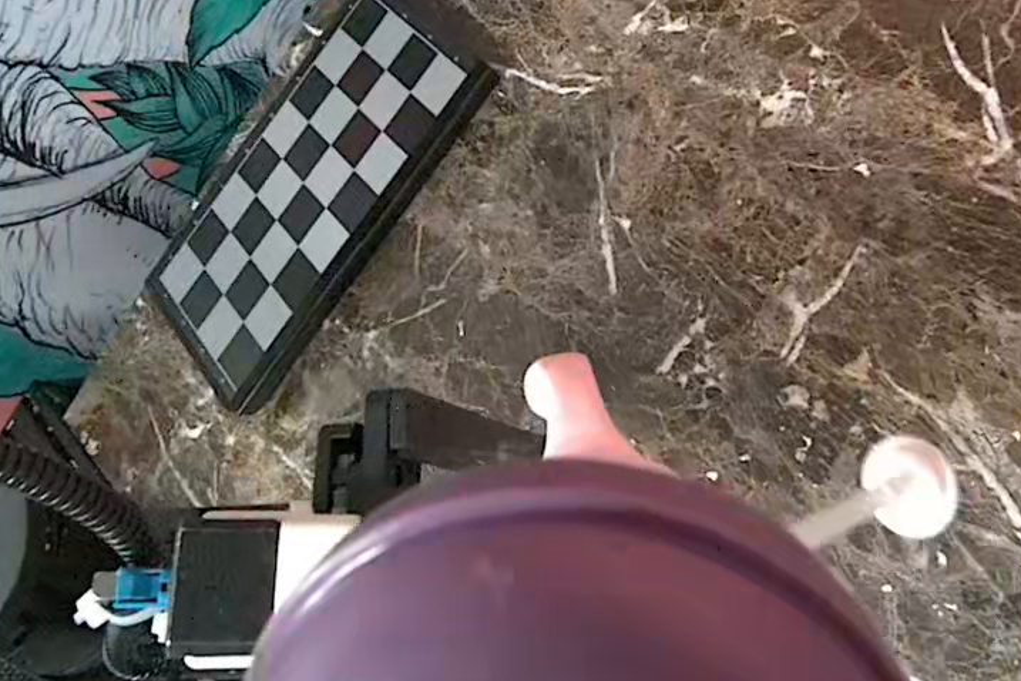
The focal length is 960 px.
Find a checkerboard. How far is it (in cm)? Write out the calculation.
Location: (301, 205)
Endpoints: (194, 353), (431, 20)
Apparent size = √((431 - 194)² + (353 - 20)²) = 409 px
Real size ≈ 27.5 cm
Distance from the camera = focal length × real size / apparent size = 960 × 27.5 / 409 = 64.5 cm
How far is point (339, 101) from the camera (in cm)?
68.1
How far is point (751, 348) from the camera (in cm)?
52.2
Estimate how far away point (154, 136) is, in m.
0.77
